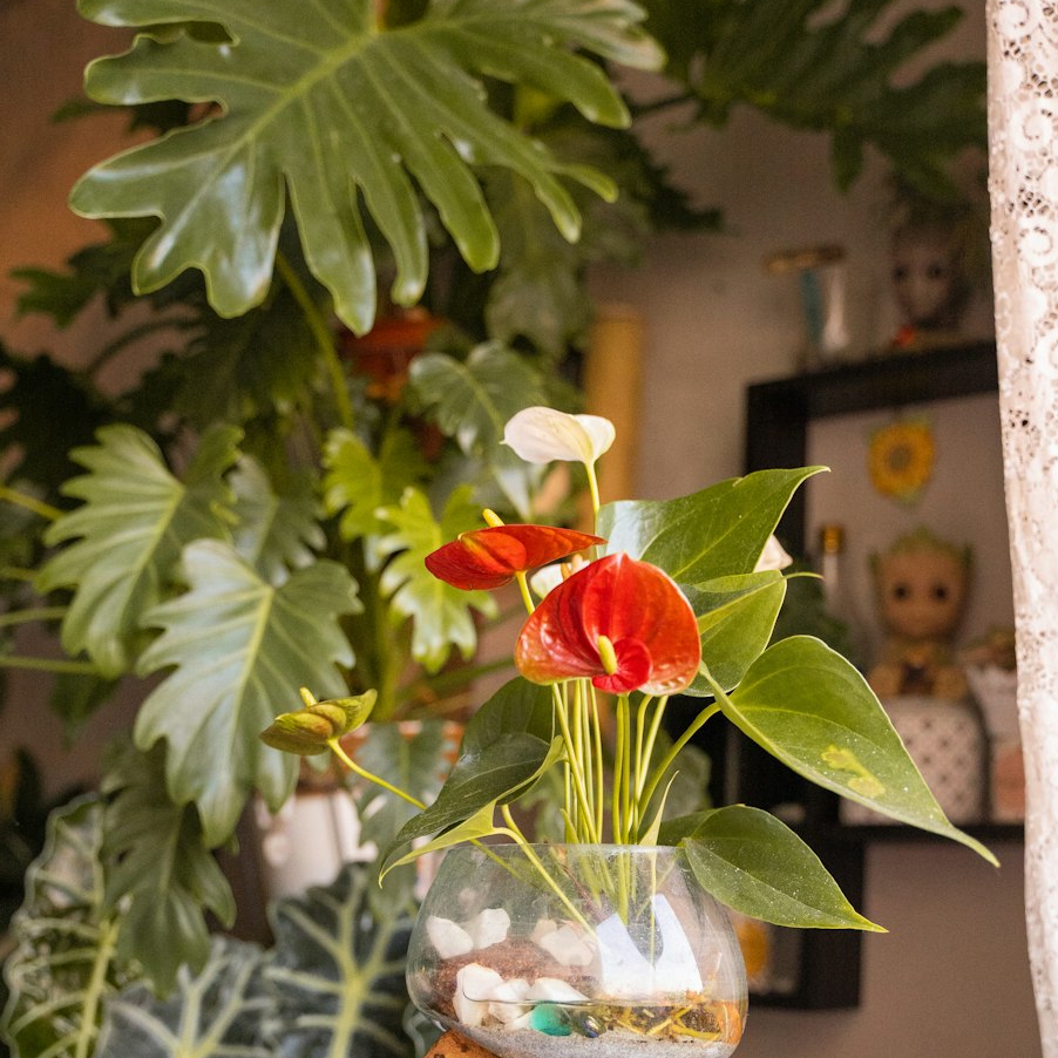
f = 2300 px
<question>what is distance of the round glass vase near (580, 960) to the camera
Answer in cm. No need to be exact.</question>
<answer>About 106 centimetres from the camera.</answer>
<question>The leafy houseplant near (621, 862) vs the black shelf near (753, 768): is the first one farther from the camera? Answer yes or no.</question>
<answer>No.</answer>
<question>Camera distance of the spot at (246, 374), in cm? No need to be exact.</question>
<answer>Roughly 193 centimetres.</answer>
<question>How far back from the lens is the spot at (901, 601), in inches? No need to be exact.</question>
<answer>Estimated at 80 inches.</answer>
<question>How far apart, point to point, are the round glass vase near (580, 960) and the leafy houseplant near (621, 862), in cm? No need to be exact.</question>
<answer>Estimated: 5 centimetres.</answer>
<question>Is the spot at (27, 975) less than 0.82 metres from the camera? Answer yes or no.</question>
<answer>No.</answer>
